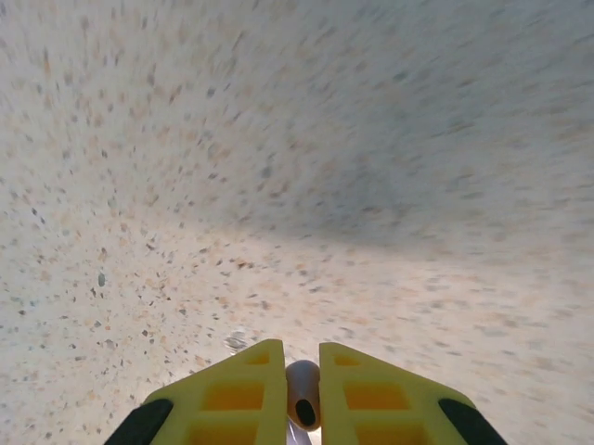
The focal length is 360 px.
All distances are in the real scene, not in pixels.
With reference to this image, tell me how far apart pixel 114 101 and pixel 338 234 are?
0.351 feet

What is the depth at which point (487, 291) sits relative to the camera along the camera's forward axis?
14.1cm

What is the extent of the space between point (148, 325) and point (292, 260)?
0.069 meters

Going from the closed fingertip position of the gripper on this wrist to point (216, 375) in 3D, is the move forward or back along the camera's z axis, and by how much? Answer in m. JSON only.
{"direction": "back", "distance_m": 0.021}

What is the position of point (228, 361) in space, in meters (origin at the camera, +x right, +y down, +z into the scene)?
(-0.015, 0.030, 0.079)

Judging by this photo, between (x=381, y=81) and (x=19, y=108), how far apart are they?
0.497 ft

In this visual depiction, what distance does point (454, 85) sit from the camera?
13.7 centimetres

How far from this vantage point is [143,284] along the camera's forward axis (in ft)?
0.504

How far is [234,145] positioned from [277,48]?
0.041 metres

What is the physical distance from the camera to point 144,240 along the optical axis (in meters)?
0.152

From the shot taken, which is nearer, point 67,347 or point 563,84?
point 563,84

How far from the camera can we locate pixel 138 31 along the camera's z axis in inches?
5.74

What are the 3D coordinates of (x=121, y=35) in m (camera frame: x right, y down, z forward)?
(-0.072, -0.078, 0.147)

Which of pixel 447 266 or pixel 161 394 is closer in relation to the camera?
pixel 161 394

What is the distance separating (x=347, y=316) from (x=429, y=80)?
98mm

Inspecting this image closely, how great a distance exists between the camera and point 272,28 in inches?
5.56

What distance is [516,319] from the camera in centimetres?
14.1

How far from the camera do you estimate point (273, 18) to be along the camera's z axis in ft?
0.462

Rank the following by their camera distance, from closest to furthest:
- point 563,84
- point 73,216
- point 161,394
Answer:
point 161,394
point 563,84
point 73,216

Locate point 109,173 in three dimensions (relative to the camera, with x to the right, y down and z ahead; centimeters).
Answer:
(-7.9, -2.2, 15.1)

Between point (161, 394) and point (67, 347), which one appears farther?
point (67, 347)

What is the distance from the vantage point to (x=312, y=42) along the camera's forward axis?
14.0cm

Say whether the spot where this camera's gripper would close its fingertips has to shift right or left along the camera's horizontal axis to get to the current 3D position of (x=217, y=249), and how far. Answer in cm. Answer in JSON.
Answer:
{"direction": "left", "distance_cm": 3.5}

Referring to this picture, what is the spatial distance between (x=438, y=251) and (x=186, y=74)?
123 mm

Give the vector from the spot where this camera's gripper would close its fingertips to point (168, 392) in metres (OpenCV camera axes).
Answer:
(-0.025, -0.004, -0.027)

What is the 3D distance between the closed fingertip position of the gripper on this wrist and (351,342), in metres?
0.060

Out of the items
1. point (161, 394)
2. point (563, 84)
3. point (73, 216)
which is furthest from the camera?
point (73, 216)
